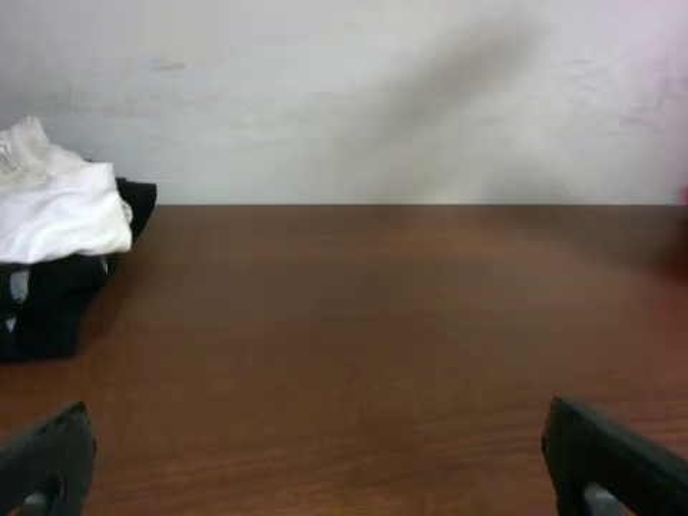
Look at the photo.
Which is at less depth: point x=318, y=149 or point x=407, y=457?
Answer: point x=407, y=457
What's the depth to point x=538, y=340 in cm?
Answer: about 42.2 centimeters
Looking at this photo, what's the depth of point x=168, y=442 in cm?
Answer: about 28.4 centimeters
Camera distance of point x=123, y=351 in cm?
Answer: about 34.9 centimeters
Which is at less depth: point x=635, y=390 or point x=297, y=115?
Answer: point x=635, y=390
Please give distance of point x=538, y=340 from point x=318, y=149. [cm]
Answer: about 34.8 centimeters
